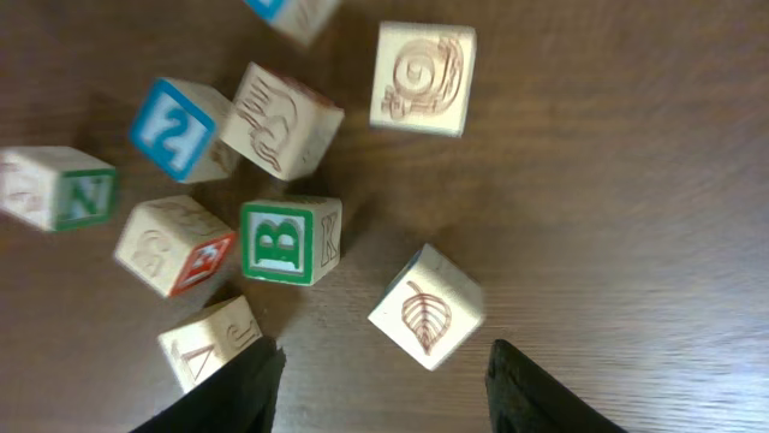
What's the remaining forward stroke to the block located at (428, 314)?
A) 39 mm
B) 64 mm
A
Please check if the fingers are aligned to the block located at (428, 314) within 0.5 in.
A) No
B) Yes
A
